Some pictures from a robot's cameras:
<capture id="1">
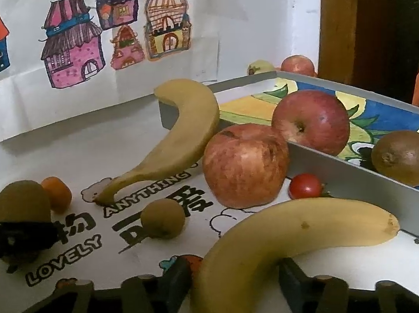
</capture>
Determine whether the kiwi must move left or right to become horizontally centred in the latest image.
left

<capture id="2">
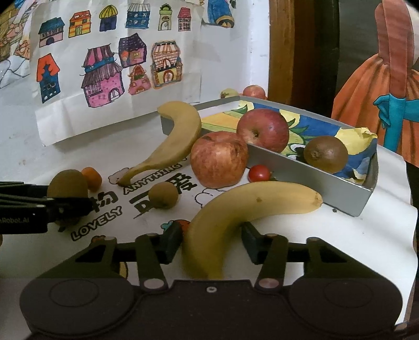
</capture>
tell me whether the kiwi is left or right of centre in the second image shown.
right

